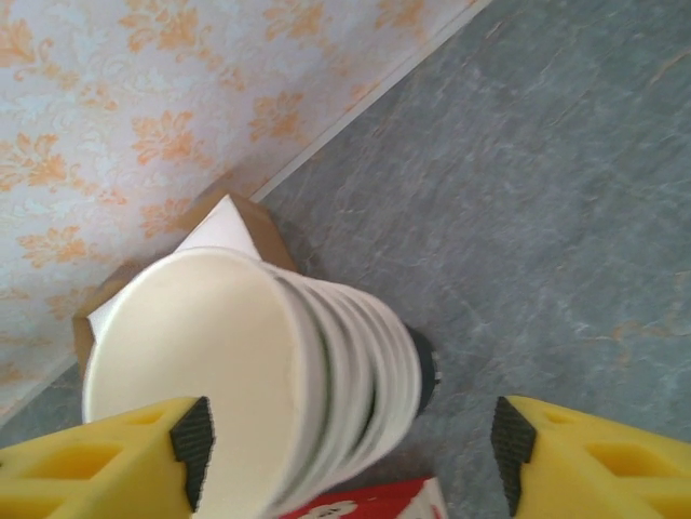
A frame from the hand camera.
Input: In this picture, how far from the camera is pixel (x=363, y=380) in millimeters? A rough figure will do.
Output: Close to 148 millimetres.
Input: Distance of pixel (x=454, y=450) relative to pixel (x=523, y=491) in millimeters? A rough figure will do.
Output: Around 226 millimetres.
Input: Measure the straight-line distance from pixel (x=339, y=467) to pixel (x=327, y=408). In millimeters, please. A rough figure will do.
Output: Roughly 33 millimetres in a straight line.
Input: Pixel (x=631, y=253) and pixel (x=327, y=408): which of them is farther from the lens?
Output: Pixel (x=631, y=253).
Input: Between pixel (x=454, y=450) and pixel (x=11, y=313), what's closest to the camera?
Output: Closer: pixel (x=454, y=450)
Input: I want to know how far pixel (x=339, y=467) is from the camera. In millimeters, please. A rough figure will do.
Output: 145 millimetres or so.
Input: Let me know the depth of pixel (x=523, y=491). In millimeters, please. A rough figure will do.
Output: That's 79 millimetres.
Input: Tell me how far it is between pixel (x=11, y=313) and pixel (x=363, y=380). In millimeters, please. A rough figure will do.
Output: Straight line: 417 millimetres.
